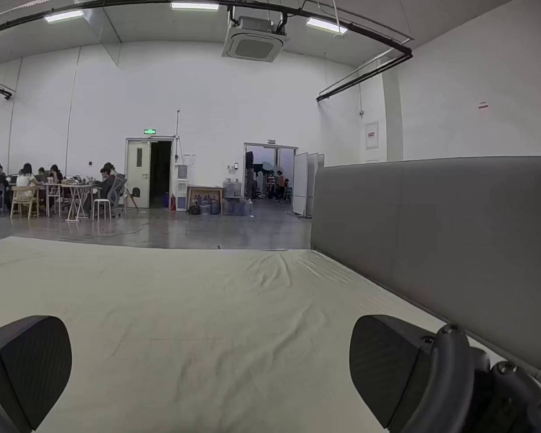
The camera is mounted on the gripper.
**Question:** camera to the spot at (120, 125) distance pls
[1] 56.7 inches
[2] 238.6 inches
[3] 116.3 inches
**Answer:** [2]

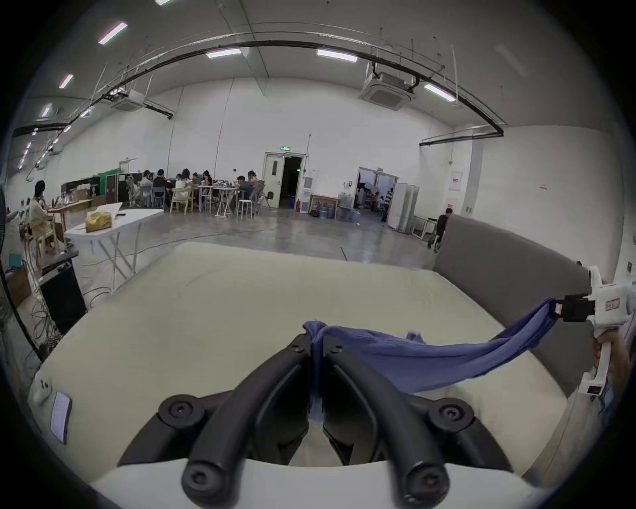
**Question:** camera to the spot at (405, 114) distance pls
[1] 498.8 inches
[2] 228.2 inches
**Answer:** [2]

